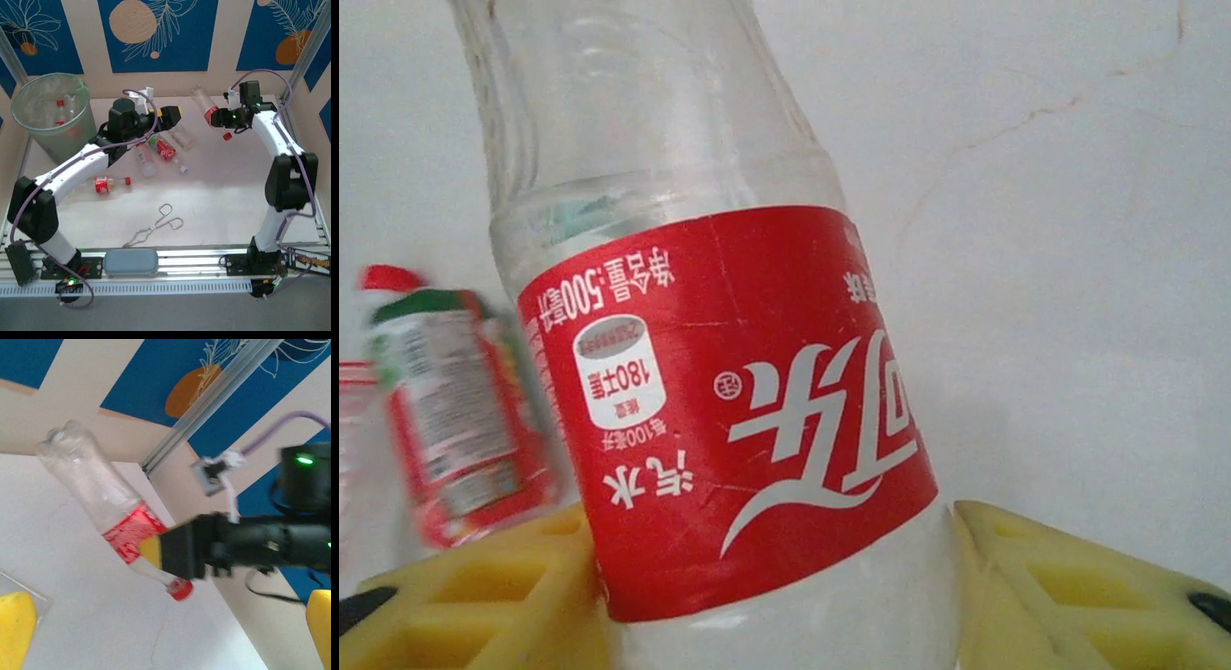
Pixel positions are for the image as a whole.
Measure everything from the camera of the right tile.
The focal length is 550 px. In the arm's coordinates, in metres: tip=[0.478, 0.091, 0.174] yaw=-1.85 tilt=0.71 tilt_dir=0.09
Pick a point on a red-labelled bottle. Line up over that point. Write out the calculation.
Red-labelled bottle: pixel (743, 405)
Going straight down, the gripper lands at: (790, 530)
Gap right in the image: about 0.003 m
Gap up in the image: about 0.020 m
Image right, in the arm's axes = (cos(yaw), sin(yaw)) = (cos(-1.85), sin(-1.85)) = (-0.276, -0.961)
Image up, in the arm's axes = (-sin(yaw), cos(yaw)) = (0.961, -0.276)
Move = gap right * image right + gap up * image up = 0.003 * (-0.276, -0.961) + 0.020 * (0.961, -0.276) = (0.018, -0.008) m
New position = tip + move = (0.478, 0.091) + (0.018, -0.008) = (0.496, 0.083) m
Distance to move = sqrt(0.018^2 + (-0.008)^2) = 0.01970 m
Lined up to begin with (within 0.02 m)? 0.01970 < 0.02, so yes
